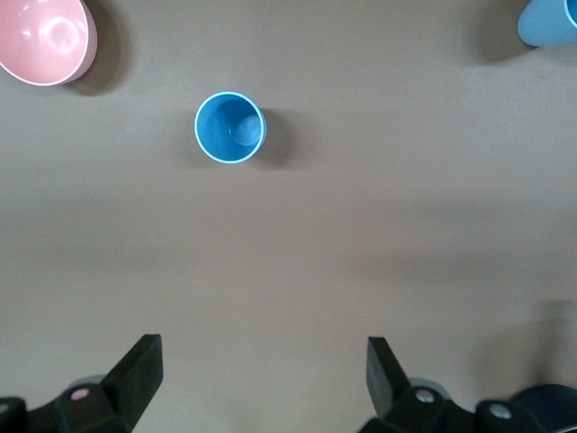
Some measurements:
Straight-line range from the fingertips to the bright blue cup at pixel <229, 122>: 377 millimetres.
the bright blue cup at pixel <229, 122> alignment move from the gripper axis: Left: 71 millimetres, up: 154 millimetres.
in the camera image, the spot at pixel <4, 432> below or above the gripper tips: Below.
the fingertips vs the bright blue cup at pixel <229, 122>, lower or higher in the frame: Lower.
